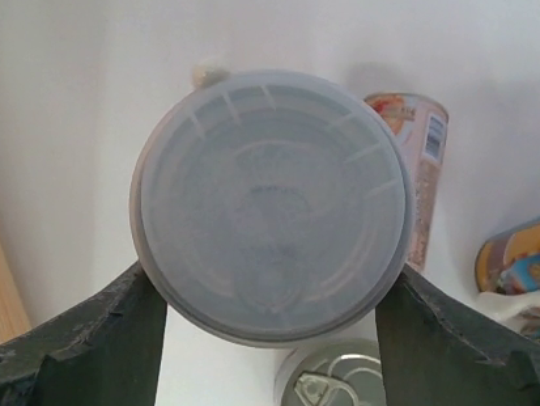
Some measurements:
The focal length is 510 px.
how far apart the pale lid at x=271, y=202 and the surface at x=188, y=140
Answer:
0.023 metres
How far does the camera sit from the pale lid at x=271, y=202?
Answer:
0.118 metres
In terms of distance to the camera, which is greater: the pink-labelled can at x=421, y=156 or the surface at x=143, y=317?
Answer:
the pink-labelled can at x=421, y=156
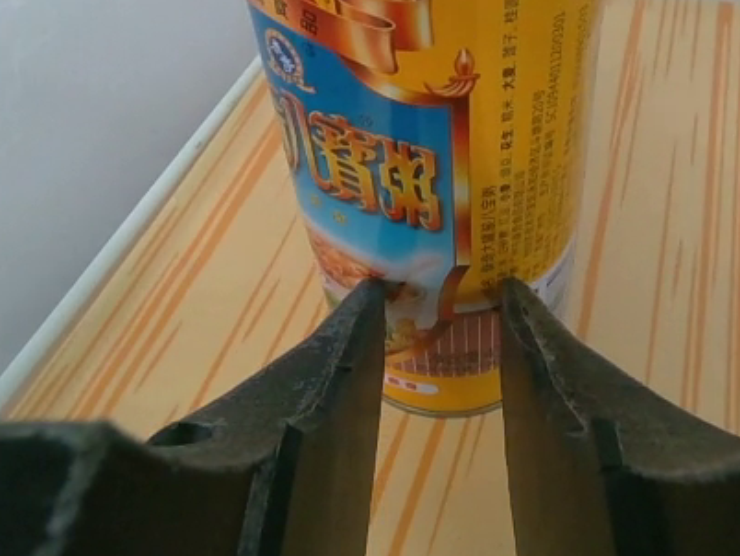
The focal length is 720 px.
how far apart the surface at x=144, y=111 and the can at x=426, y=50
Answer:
0.572 metres
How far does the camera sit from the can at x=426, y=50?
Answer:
0.098 metres
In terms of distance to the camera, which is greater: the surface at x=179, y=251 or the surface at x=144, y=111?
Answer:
the surface at x=144, y=111
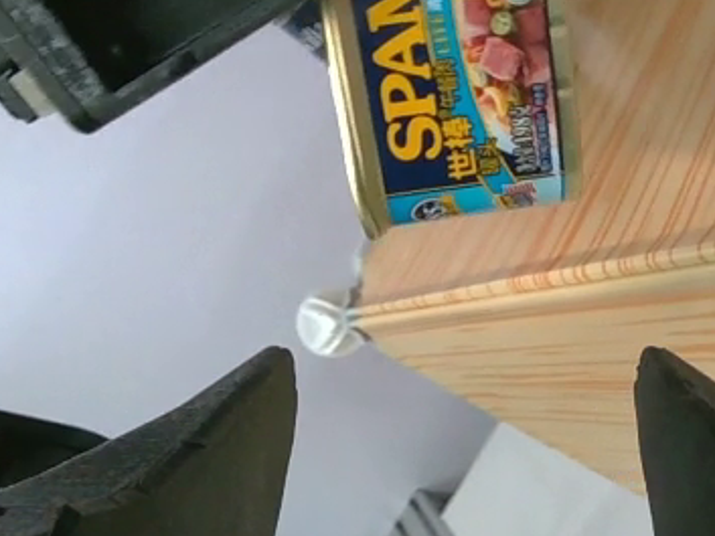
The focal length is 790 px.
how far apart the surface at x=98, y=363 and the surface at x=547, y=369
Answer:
0.555 metres
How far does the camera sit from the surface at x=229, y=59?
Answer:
0.743 metres
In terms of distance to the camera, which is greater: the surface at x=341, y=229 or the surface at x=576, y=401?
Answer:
the surface at x=341, y=229
